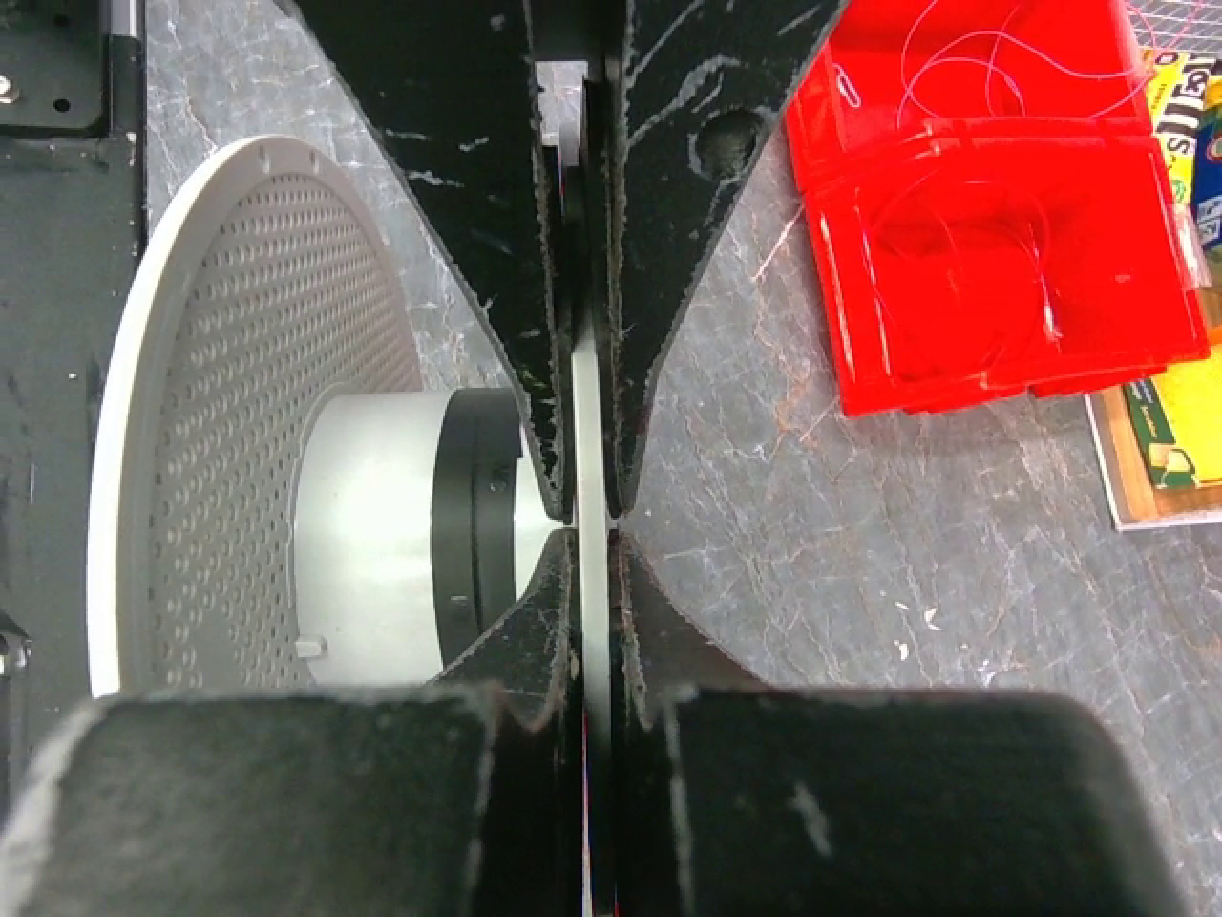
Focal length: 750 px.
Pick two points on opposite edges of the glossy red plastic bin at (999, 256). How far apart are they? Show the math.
True size: about 18.1 cm
Opposite edges: (813, 227), (1159, 157)
Apparent size = sqrt((1159 - 813)^2 + (227 - 157)^2) = 353 px
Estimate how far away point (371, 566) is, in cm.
15.4
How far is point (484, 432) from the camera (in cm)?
16.1
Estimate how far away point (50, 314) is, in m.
0.310
